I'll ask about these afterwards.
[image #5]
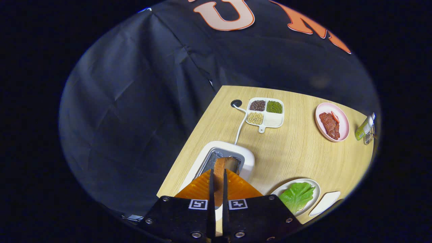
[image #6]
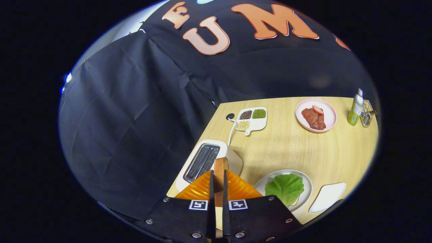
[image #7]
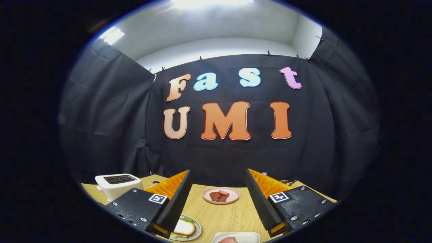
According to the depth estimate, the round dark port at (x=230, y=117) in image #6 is 66.9cm from the camera.
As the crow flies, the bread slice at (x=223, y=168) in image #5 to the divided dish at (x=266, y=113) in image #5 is 36.2cm.
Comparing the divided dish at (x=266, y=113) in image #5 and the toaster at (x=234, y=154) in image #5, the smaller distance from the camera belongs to the toaster.
